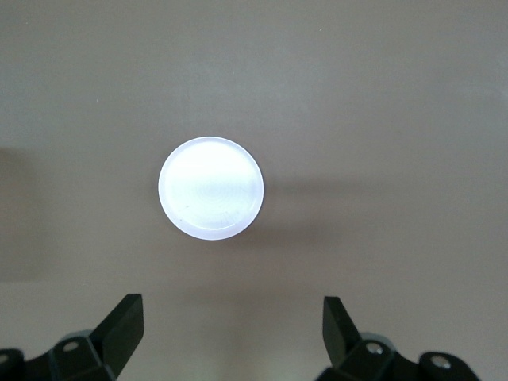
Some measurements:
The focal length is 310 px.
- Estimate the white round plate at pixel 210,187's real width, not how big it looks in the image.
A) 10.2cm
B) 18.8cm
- B
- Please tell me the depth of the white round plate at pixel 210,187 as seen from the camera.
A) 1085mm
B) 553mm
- B
